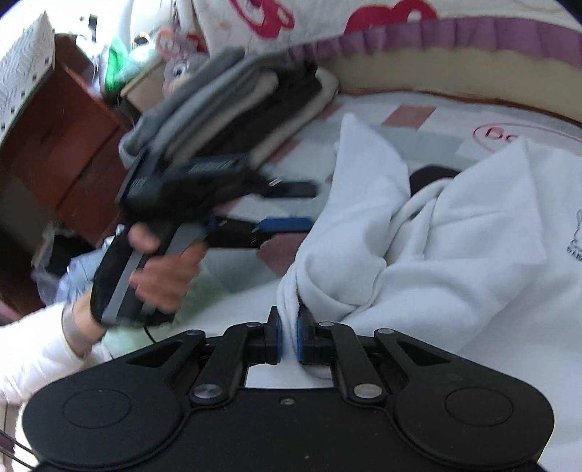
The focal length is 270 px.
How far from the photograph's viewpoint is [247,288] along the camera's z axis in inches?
11.69

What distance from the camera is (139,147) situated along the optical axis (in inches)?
13.72

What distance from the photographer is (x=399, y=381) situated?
0.067 meters

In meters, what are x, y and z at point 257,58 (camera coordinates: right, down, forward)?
(-0.047, -0.333, 0.365)

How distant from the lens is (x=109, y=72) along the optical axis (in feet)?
2.315

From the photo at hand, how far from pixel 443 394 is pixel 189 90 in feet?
1.565

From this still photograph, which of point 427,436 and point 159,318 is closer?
point 427,436

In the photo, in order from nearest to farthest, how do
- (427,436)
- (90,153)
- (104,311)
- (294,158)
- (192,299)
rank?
(427,436)
(104,311)
(192,299)
(294,158)
(90,153)

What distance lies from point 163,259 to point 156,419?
18.5cm

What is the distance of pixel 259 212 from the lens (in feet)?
1.248

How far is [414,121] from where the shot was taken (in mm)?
325

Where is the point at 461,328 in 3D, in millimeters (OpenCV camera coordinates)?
(92, 38, 117)

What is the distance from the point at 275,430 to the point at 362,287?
0.113 m

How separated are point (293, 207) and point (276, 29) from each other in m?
0.471

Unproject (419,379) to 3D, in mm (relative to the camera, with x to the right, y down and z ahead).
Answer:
(36, 33, 60)

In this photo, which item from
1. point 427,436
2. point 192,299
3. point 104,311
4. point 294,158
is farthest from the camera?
point 294,158

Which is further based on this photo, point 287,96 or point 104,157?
point 104,157

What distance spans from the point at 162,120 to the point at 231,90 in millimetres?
120

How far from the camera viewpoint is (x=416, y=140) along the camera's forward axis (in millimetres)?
298

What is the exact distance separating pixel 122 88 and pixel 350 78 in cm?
86.8

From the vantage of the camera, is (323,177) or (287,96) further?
(287,96)

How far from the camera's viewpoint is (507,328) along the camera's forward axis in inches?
5.32

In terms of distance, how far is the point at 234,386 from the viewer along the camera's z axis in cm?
6.3
